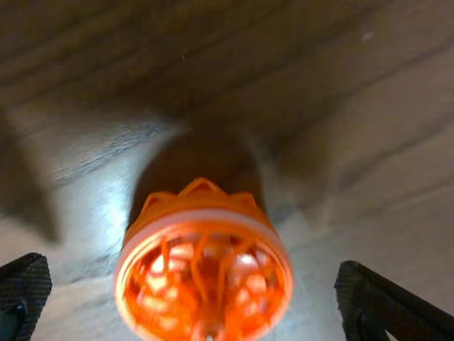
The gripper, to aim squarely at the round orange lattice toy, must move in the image up.
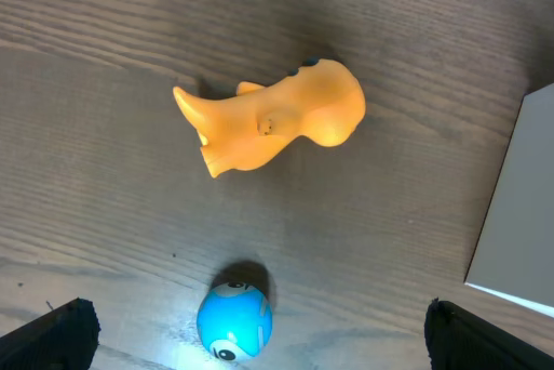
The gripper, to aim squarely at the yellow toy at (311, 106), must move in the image up.
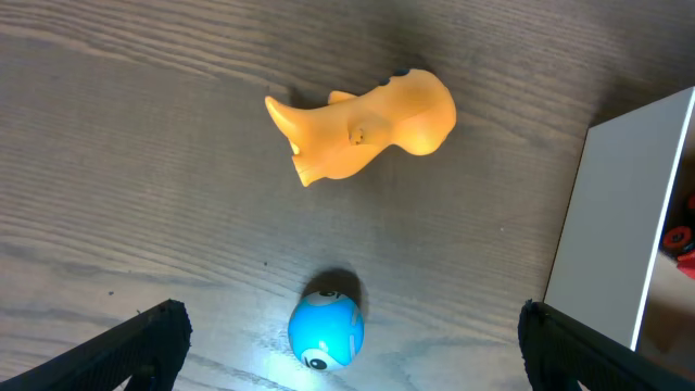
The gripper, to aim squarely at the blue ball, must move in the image down.
